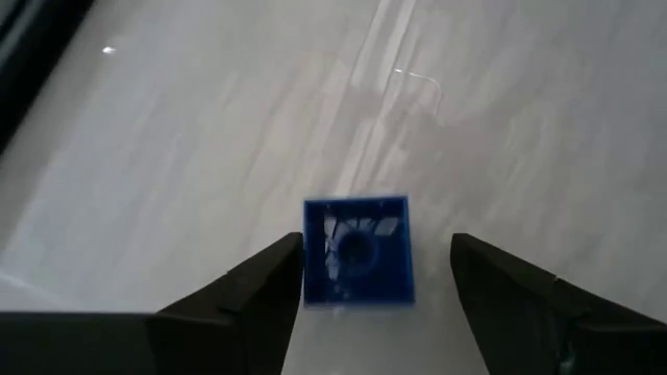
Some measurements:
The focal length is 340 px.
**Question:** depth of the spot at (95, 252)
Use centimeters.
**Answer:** approximately 13.8 centimetres

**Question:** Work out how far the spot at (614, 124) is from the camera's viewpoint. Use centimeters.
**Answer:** approximately 12.5 centimetres

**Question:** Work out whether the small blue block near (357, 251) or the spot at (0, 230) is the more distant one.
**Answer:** the spot at (0, 230)

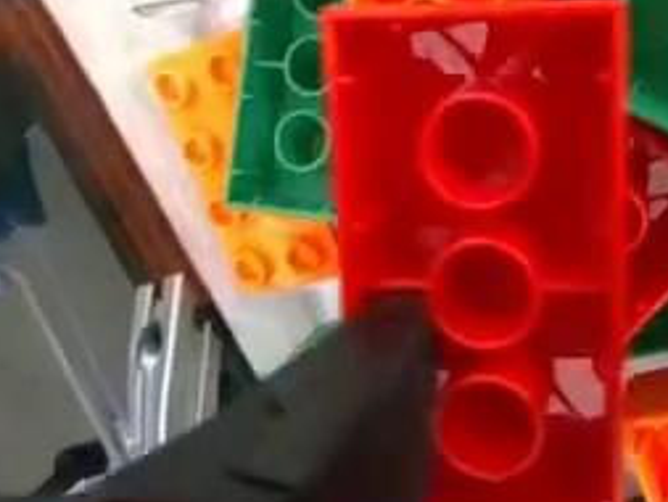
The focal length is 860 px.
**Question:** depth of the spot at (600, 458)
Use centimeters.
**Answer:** approximately 9.5 centimetres

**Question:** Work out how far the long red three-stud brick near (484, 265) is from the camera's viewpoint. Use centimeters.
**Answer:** approximately 9.3 centimetres

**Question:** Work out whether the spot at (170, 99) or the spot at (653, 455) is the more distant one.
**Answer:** the spot at (170, 99)

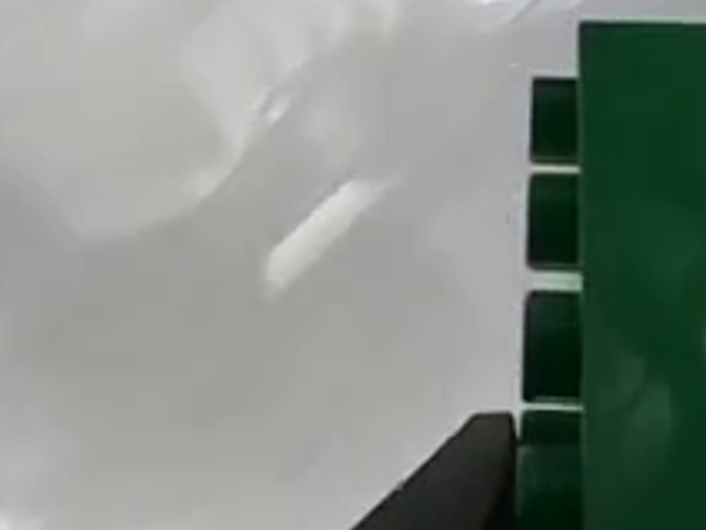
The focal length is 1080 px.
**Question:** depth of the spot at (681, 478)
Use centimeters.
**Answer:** approximately 7.2 centimetres

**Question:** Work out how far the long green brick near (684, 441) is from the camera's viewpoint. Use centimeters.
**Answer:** approximately 7.4 centimetres

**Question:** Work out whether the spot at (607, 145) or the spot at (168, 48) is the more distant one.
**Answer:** the spot at (168, 48)

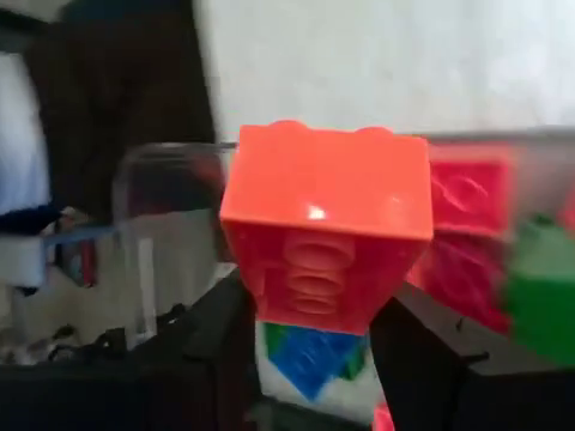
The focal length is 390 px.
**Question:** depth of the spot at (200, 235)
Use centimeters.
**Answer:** approximately 31.5 centimetres

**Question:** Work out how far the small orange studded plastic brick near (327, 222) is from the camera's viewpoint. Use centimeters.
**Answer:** approximately 5.7 centimetres

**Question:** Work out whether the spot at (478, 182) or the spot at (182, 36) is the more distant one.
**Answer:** the spot at (182, 36)

